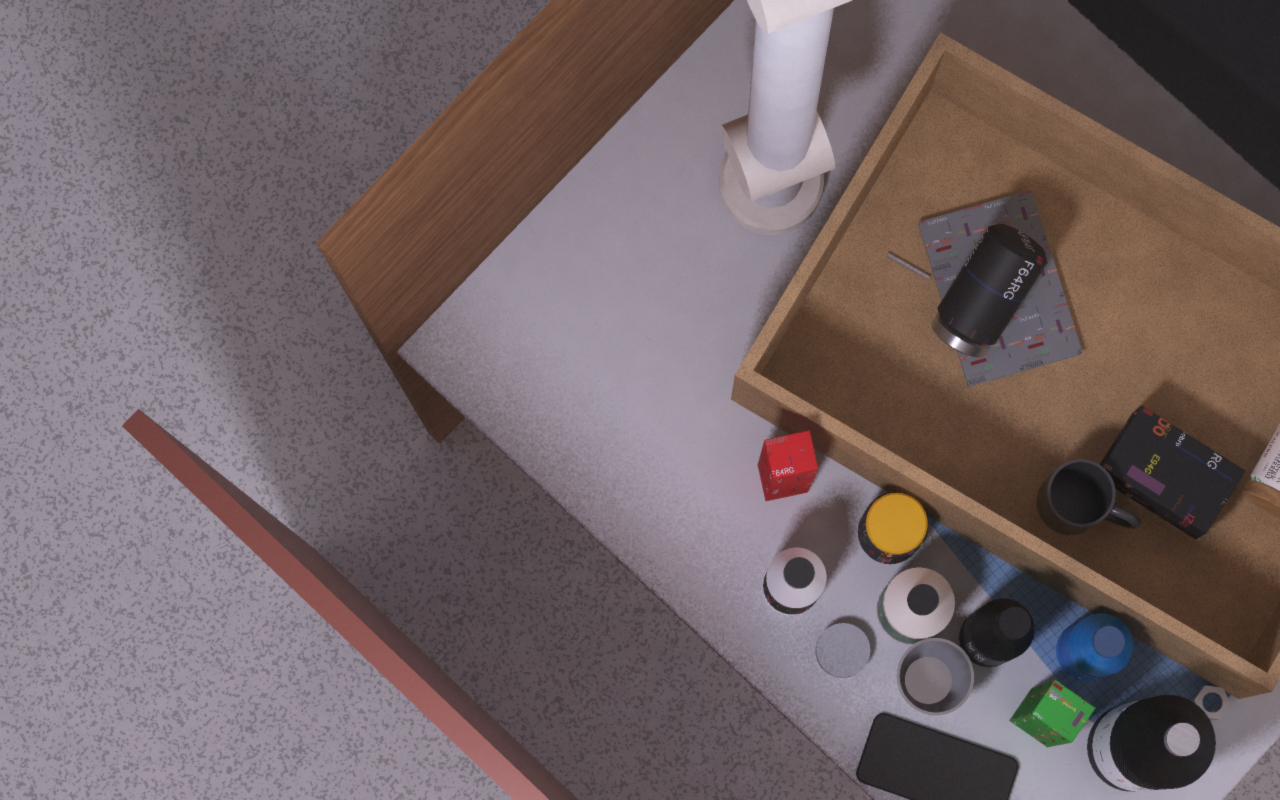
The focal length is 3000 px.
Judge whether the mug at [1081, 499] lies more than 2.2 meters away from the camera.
Yes.

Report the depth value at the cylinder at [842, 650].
Approximately 3.03 meters.

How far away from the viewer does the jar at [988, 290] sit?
It's about 3.00 meters away.

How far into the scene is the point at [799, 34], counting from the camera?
Around 2.45 meters.

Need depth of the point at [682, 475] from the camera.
The camera is 3.08 meters from the point at [682, 475].

